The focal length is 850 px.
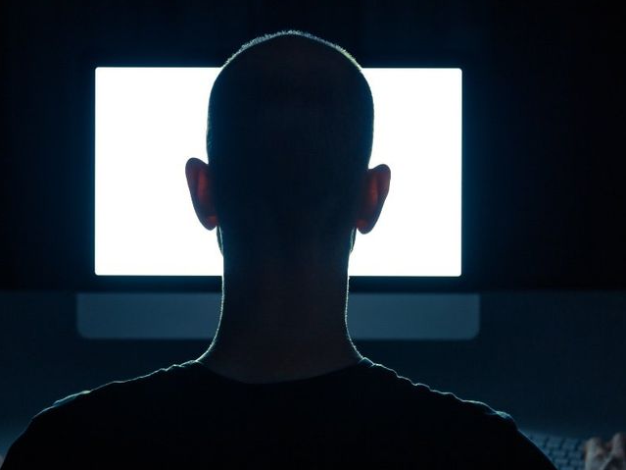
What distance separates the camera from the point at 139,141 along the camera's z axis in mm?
1253

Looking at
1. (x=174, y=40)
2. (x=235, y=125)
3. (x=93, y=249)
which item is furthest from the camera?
(x=174, y=40)

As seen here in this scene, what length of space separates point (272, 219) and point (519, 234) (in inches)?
48.5

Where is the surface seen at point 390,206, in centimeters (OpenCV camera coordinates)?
(11, -4, 126)

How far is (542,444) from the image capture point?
1094mm

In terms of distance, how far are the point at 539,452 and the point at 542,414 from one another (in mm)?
690

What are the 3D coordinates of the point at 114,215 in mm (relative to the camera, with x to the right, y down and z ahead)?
(-293, -29, 1250)

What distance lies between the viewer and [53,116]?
66.5 inches

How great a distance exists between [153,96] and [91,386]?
17.9 inches

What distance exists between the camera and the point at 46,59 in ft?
5.52

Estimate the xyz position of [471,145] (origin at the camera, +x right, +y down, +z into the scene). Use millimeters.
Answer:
(230, -129, 1260)

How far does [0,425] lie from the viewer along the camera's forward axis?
46.9 inches

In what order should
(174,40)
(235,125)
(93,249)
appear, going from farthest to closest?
(174,40), (93,249), (235,125)

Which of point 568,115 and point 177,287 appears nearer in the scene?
point 177,287

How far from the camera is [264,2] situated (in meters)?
1.69

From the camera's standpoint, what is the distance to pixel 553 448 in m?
1.08

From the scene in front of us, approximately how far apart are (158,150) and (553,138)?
871mm

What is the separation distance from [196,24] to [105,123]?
0.51 metres

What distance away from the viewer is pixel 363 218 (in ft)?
2.21

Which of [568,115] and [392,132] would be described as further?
[568,115]

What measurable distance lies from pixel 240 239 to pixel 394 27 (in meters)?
1.18

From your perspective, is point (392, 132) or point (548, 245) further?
point (548, 245)

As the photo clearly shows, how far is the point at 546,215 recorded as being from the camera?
176 cm
